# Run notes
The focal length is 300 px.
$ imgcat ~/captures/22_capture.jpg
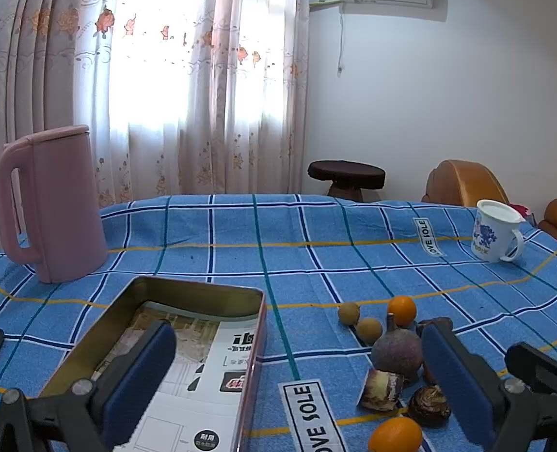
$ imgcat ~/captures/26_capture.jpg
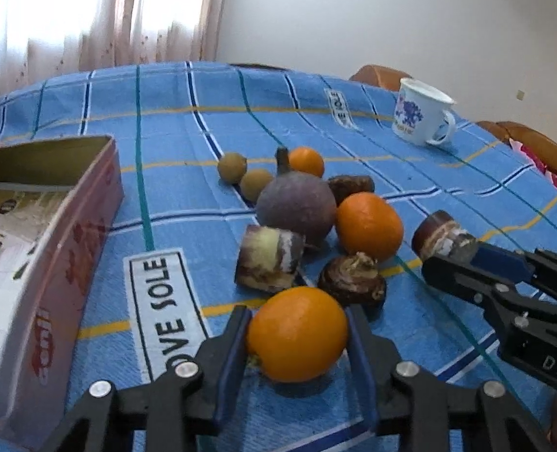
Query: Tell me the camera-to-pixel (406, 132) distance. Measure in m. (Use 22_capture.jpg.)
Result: 2.31 metres
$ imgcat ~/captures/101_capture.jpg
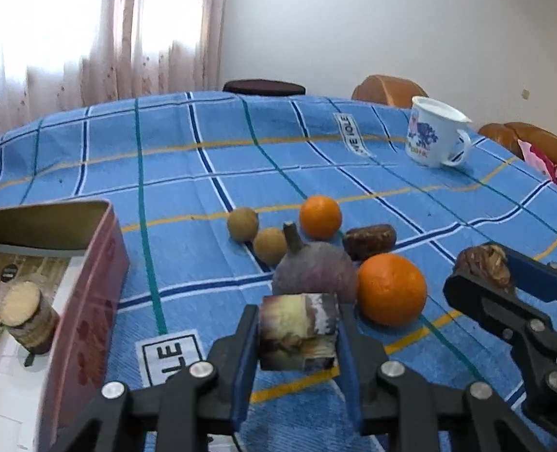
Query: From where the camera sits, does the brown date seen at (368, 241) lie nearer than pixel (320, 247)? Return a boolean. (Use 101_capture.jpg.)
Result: false
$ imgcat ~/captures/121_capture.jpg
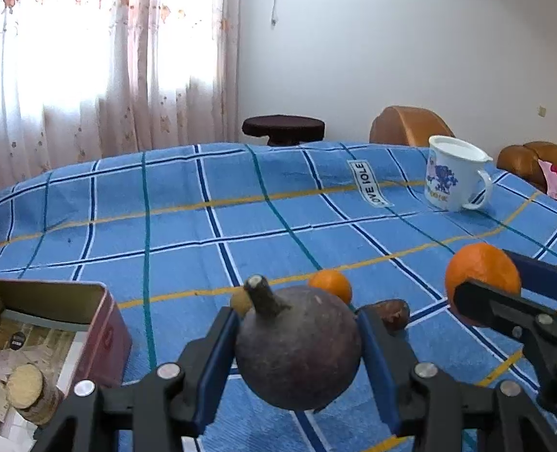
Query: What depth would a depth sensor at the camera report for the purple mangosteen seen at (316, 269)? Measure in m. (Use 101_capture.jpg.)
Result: 0.15 metres
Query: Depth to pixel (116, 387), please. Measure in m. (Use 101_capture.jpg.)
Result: 0.06 metres
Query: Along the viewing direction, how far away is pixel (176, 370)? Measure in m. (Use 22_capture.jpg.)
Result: 0.23 metres
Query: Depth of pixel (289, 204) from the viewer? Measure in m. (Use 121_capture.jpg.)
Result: 0.38 metres
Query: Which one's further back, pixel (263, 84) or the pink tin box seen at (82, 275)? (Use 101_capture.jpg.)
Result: pixel (263, 84)
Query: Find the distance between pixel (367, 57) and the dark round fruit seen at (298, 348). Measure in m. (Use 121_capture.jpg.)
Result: 2.54 metres
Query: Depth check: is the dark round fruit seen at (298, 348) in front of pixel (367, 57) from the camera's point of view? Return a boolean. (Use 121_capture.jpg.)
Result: true
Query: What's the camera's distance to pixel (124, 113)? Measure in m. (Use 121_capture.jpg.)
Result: 1.17 metres
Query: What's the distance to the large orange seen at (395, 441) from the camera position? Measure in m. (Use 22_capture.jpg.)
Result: 0.15 metres
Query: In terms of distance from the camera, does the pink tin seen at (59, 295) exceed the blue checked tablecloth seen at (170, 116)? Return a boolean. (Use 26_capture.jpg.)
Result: false
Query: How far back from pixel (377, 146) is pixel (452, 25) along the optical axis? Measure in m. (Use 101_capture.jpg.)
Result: 1.31 metres
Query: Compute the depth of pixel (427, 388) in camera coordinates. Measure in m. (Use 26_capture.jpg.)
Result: 0.06 metres
